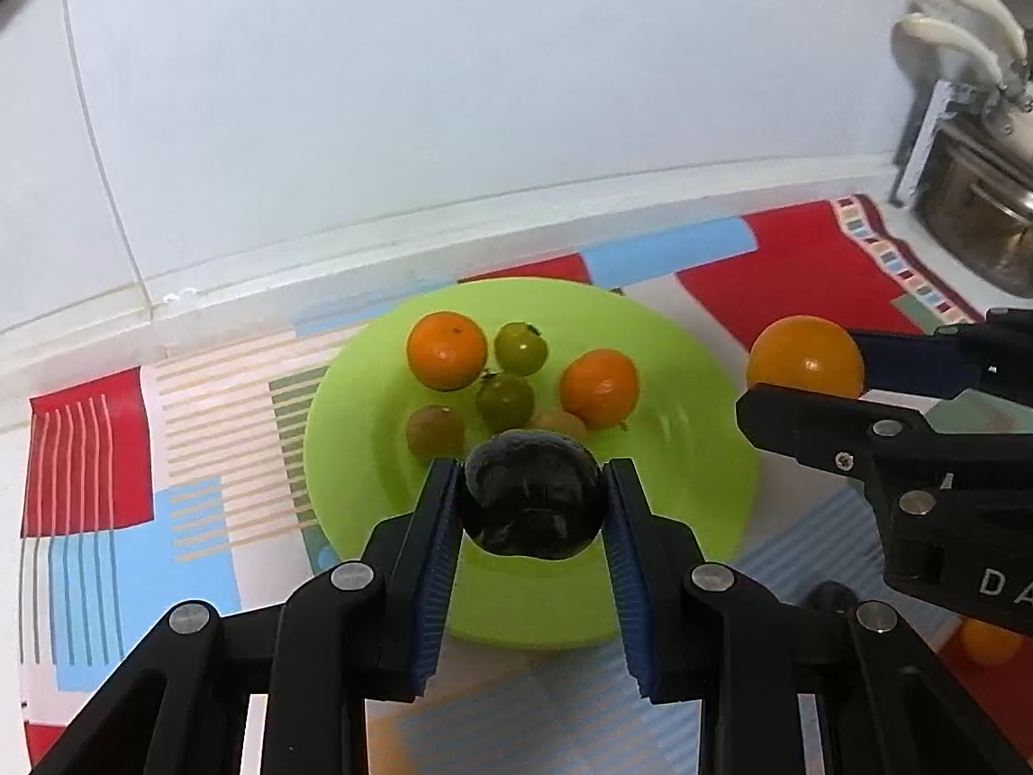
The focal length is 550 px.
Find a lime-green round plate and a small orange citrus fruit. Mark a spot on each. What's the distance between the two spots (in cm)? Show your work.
Lime-green round plate: at (684, 443), depth ≈ 26.5 cm
Small orange citrus fruit: at (445, 345), depth ≈ 26.9 cm
Offset across the image ≈ 12.8 cm
Depth offset = 26.9 - 26.5 = 0.4 cm
Straight-line distance = sqrt(offset across the image^2 + depth offset^2) = sqrt(12.8^2 + 0.4^2) = 12.8 cm
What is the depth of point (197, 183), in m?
0.241
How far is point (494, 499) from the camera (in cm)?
10.0
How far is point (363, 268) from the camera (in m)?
0.307
